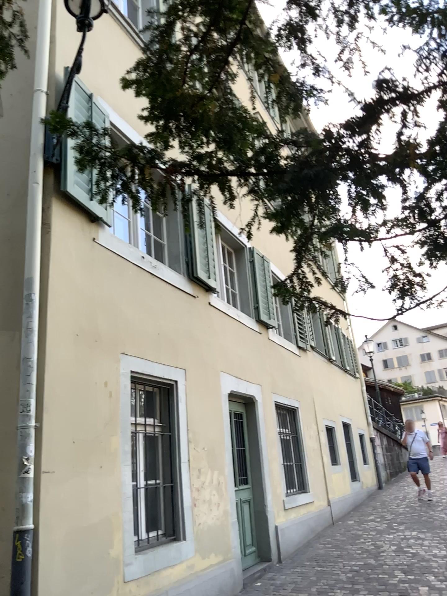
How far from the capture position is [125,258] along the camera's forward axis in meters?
4.65

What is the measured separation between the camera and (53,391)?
3.39m

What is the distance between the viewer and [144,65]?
1781 mm

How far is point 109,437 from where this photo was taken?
3896 millimetres

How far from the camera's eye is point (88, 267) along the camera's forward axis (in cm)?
409

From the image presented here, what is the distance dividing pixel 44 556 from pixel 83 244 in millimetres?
2279

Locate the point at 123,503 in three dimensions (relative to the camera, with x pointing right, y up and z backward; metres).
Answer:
(-0.79, -1.61, -3.86)

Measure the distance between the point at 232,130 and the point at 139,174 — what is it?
432 millimetres

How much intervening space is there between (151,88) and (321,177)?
1229 mm

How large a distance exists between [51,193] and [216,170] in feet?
7.72

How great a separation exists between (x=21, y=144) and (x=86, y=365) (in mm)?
1782

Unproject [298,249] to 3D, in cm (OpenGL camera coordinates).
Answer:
(29, 19, -196)

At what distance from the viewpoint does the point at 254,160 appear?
1716mm

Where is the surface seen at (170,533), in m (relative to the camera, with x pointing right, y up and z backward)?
(-0.50, -2.17, -4.54)

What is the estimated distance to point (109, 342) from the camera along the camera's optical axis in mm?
4148

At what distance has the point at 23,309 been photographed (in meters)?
3.49

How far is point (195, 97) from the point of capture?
2064 millimetres

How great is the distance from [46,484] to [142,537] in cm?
132
